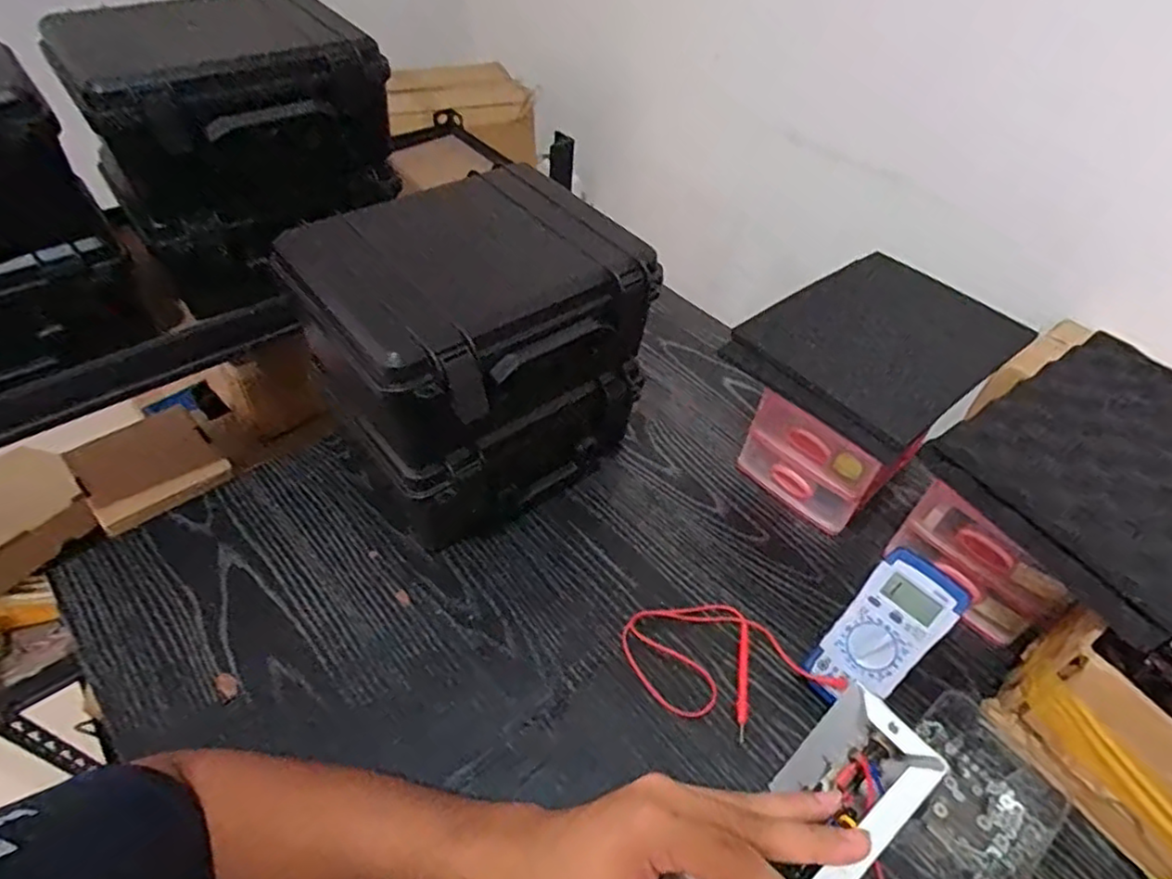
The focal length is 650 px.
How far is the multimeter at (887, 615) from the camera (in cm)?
54.0
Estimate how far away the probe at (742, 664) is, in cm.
56.0
